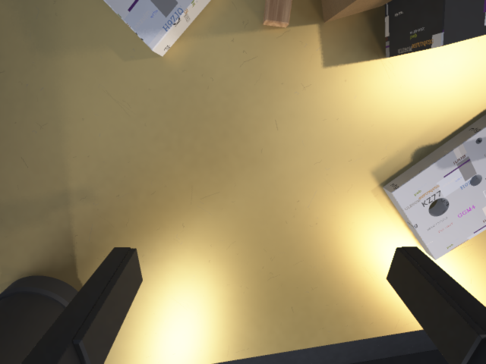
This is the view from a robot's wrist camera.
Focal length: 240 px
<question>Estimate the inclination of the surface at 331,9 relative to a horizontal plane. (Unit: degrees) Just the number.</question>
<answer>90</answer>
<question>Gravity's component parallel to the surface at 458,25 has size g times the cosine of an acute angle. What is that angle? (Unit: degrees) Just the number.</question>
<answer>90</answer>
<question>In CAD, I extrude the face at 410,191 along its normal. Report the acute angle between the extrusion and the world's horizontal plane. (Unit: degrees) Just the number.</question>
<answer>90</answer>
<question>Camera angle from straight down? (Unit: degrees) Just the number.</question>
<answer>21</answer>
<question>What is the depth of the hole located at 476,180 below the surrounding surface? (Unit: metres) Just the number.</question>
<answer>0.006</answer>
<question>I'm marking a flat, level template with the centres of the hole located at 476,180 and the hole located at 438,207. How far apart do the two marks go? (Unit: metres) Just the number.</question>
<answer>0.044</answer>
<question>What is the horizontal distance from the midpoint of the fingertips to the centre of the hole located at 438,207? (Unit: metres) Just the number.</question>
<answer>0.222</answer>
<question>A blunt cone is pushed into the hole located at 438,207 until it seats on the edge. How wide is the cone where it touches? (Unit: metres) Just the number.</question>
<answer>0.022</answer>
